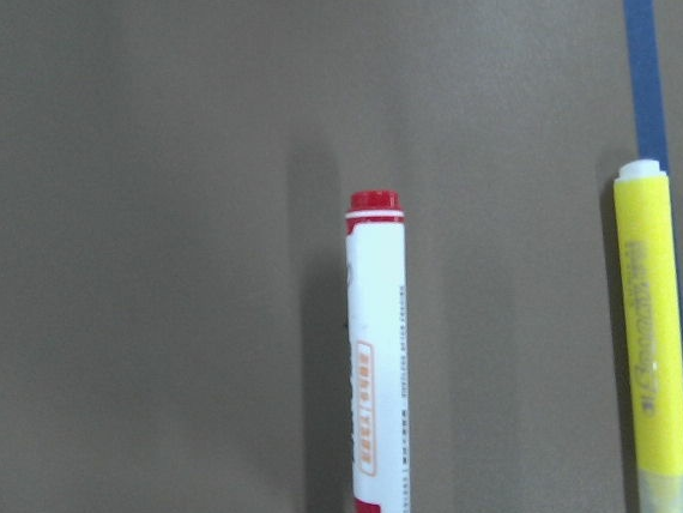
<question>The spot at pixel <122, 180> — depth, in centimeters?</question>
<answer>19.2 cm.</answer>
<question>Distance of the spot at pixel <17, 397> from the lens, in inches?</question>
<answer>7.4 in.</answer>
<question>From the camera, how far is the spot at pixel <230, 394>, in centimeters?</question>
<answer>19.1 cm.</answer>
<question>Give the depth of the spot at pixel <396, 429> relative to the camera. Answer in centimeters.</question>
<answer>14.5 cm.</answer>
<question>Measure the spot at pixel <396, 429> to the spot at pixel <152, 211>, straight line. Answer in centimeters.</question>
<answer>11.1 cm.</answer>
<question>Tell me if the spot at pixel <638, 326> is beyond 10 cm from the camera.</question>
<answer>Yes.</answer>
